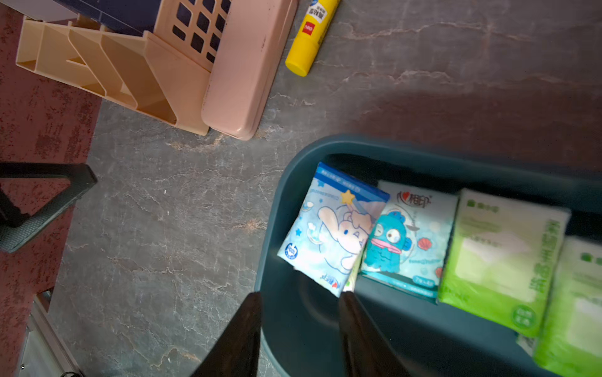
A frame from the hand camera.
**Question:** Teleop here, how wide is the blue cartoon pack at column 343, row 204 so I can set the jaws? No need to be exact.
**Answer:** 5 cm.

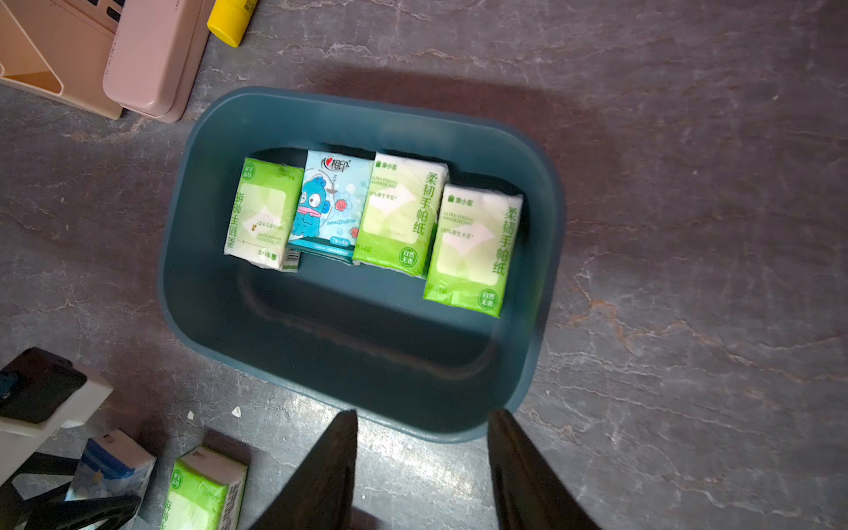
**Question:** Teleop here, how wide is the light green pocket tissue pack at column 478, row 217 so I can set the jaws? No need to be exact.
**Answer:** 5 cm.

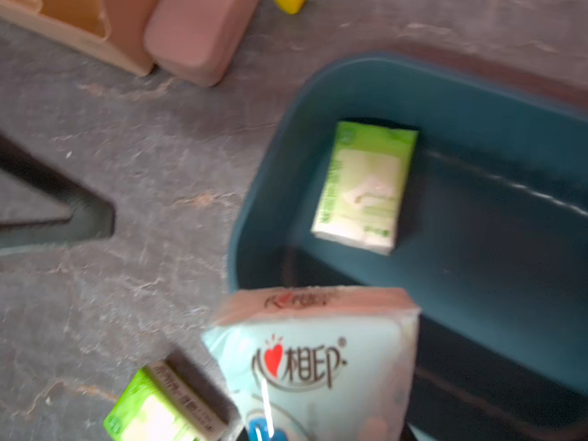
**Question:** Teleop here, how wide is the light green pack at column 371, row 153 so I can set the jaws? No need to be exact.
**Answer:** 5 cm.

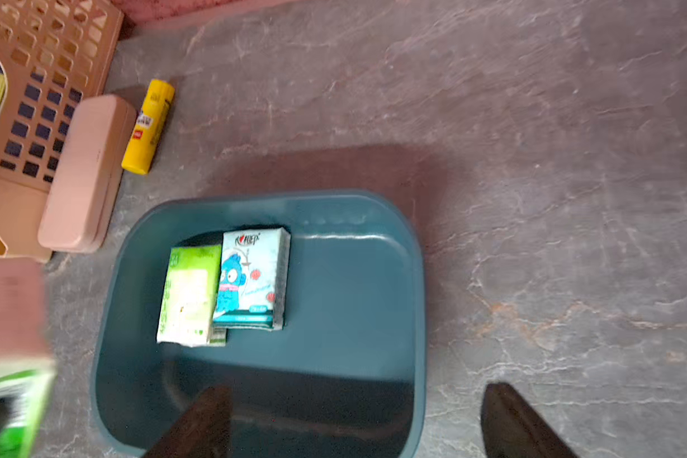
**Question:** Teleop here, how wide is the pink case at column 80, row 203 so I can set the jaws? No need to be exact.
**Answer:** 7 cm.

